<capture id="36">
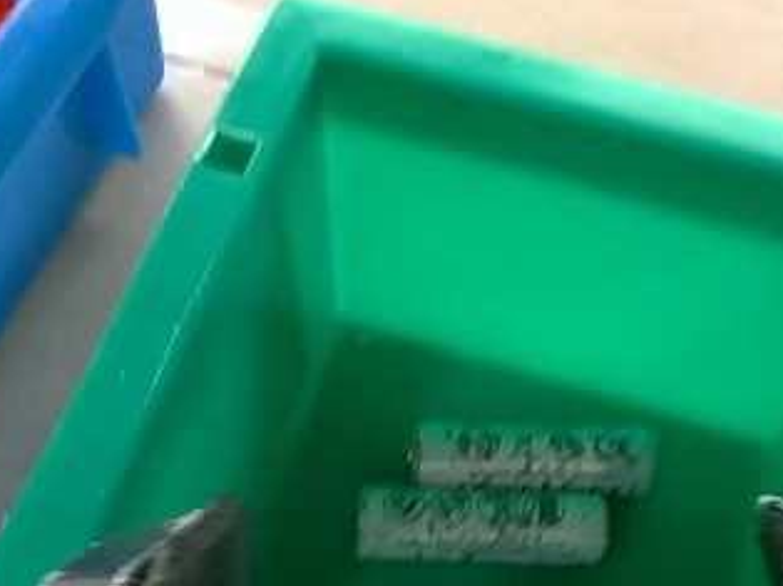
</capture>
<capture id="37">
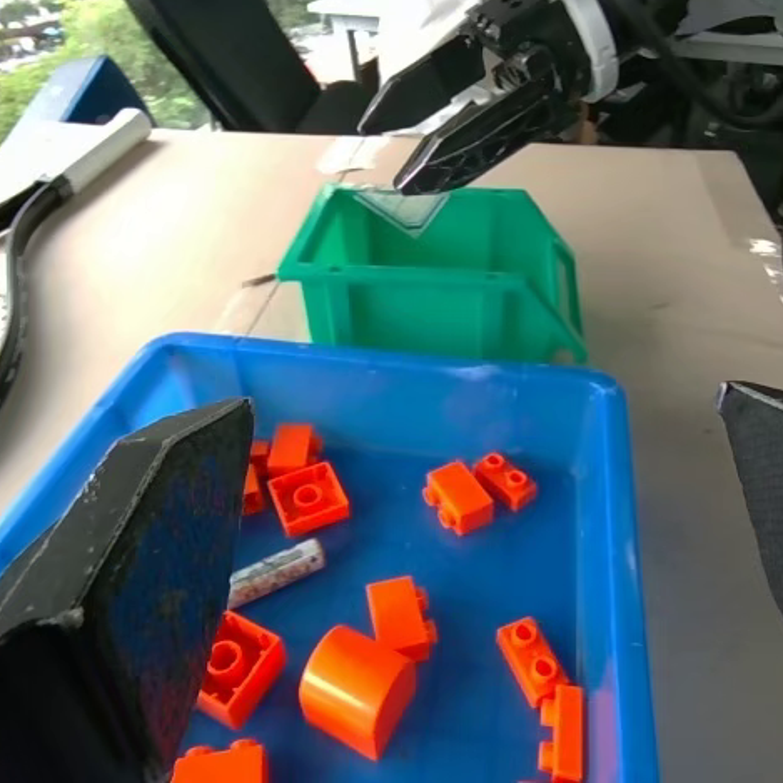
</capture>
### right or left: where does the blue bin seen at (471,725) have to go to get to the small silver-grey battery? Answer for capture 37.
left

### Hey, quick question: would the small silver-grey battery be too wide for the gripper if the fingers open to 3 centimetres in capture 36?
no

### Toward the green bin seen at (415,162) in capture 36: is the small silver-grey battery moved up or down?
up

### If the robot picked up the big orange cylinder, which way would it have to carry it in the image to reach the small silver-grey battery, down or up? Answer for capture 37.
up

